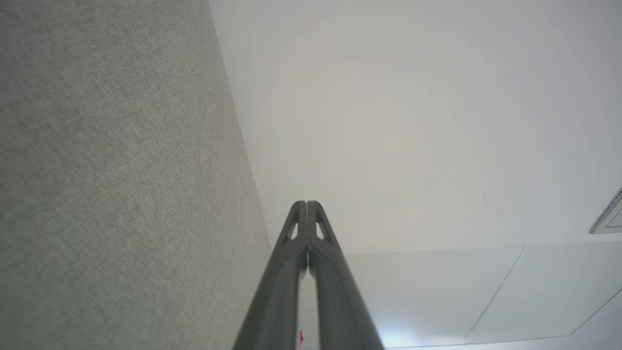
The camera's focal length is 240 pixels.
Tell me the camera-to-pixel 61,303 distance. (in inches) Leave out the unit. 4.7
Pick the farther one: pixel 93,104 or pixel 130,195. pixel 130,195
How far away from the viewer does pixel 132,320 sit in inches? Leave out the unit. 6.4
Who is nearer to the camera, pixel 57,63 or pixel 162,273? pixel 57,63
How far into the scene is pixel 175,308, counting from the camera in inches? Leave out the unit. 8.0
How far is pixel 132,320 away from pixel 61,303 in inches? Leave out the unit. 2.2
